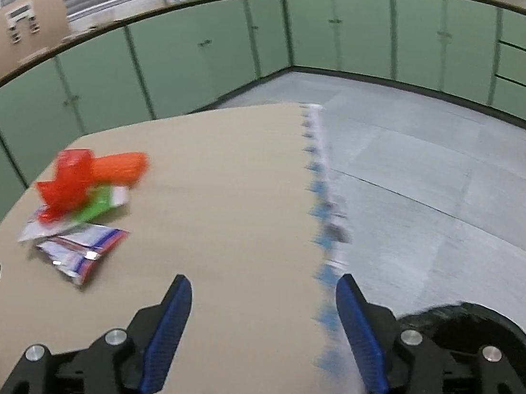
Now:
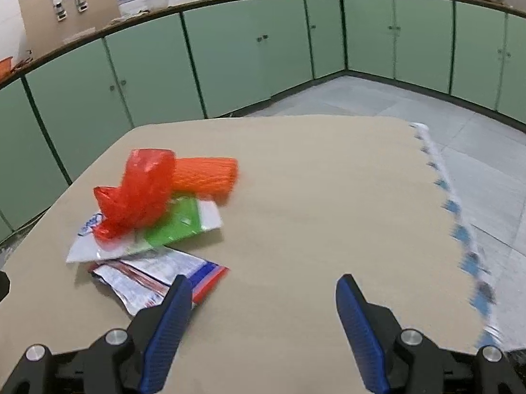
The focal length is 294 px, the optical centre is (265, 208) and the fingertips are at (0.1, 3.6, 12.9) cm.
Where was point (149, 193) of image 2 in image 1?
[74, 182]
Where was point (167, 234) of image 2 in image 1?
[89, 213]
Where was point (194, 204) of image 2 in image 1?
[109, 189]
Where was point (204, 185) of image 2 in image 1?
[117, 173]
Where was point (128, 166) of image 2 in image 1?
[59, 163]
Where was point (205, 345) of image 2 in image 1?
[107, 286]
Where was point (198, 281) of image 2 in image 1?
[106, 241]
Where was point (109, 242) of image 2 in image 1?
[49, 224]
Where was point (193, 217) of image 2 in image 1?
[108, 198]
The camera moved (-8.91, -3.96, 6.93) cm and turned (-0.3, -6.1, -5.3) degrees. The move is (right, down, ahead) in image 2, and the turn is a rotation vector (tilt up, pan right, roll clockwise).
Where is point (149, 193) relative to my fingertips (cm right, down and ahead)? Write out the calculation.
Same point in image 1: (74, 182)
Lens distortion: too large to triangulate
Depth ≈ 25.3 cm
Right of the camera ≈ -10.6 cm
Down from the camera ≈ -1.4 cm
Offset = (right, down, depth) − fingertips = (-10.6, -1.4, 25.3) − (0.1, 3.6, 12.9) = (-10.7, -5.0, 12.4) cm
Would the fingertips close on that exact spot? no
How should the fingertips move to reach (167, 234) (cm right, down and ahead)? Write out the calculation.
Same point in image 1: (89, 213)
Lens distortion: too large to triangulate
Depth ≈ 27.0 cm
Right of the camera ≈ -9.4 cm
Down from the camera ≈ 2.5 cm
Offset = (right, down, depth) − fingertips = (-9.4, 2.5, 27.0) − (0.1, 3.6, 12.9) = (-9.5, -1.1, 14.1) cm
Would the fingertips close on that exact spot? no
